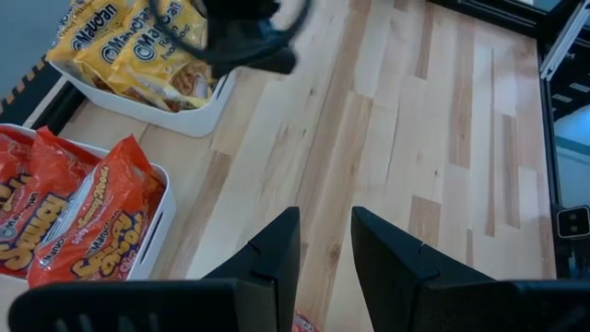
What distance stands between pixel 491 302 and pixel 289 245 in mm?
45

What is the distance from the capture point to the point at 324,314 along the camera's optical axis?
36.2cm

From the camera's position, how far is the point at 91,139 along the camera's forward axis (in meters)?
0.396

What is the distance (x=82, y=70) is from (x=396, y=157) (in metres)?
0.434

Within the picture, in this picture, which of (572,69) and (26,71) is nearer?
(572,69)

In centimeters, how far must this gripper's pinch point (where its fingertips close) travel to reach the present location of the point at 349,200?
32.2

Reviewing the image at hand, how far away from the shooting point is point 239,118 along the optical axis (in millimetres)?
446

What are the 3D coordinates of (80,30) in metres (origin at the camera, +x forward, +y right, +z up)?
(0.340, -0.250, 0.159)

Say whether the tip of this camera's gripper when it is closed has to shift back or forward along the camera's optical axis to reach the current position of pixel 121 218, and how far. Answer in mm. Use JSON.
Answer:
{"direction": "forward", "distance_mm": 146}

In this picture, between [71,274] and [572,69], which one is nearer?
[71,274]

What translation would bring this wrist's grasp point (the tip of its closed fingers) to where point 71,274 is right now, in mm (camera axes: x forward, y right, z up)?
(123, -189, -64)

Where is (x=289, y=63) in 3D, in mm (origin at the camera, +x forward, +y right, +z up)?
(248, -6, 88)

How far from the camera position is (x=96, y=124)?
0.405 m

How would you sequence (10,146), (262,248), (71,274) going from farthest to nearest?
(10,146)
(71,274)
(262,248)

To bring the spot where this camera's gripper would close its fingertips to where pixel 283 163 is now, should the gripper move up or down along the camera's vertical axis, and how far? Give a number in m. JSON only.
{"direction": "up", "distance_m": 0.027}

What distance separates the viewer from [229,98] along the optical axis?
0.457 m

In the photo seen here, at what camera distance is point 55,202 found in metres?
0.276

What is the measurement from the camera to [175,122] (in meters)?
0.384

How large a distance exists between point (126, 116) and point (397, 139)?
40.6cm

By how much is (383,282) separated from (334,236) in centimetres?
33.2

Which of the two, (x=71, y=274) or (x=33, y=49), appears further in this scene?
(x=33, y=49)

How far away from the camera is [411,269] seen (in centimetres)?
6.2

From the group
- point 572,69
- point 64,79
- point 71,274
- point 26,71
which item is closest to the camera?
point 71,274

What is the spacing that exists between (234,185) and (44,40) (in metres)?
1.546

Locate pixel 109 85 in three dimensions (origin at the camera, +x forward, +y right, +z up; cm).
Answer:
(35.3, -22.5, 10.0)

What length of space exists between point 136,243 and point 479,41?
69.9 cm

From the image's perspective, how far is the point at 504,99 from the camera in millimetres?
553
